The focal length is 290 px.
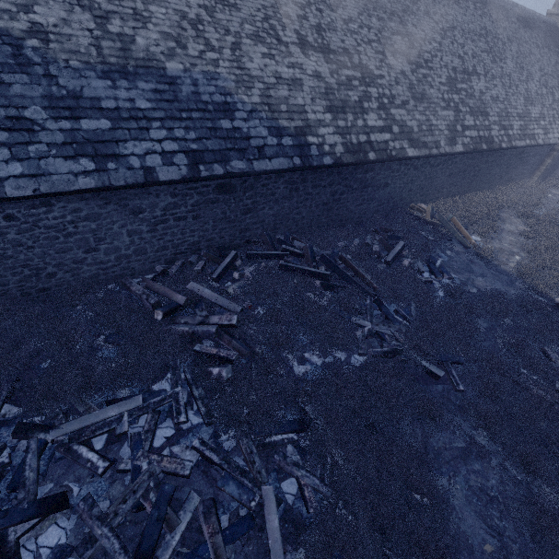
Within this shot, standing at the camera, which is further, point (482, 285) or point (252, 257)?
point (482, 285)

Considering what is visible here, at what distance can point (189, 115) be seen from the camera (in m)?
7.08

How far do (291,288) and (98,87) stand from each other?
6.40m

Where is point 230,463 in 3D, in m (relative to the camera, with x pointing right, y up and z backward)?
(-0.82, -3.11, -5.02)

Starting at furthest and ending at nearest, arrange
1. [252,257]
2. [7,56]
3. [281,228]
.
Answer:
[281,228], [252,257], [7,56]

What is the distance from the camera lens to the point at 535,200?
56.3 feet

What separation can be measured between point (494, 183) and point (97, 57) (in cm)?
2029

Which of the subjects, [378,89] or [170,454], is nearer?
[170,454]

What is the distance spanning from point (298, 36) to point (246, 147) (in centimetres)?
470

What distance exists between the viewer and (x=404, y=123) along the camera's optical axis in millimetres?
11179

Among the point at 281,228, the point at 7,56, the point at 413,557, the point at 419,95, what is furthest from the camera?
the point at 419,95

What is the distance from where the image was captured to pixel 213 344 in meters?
6.83

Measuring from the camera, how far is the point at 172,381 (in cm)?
593

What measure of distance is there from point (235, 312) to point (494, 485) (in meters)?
6.13

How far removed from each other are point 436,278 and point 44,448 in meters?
11.0

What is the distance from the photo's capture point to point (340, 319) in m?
7.65

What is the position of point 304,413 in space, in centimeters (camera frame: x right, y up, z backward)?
(49, -264, -586)

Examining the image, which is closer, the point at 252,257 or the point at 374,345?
the point at 374,345

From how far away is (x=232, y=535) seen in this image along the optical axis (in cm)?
435

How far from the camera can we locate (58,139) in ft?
18.8

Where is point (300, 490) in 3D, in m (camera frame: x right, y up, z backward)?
(0.35, -3.47, -4.90)

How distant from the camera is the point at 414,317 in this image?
834 cm

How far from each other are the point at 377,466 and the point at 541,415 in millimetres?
4110
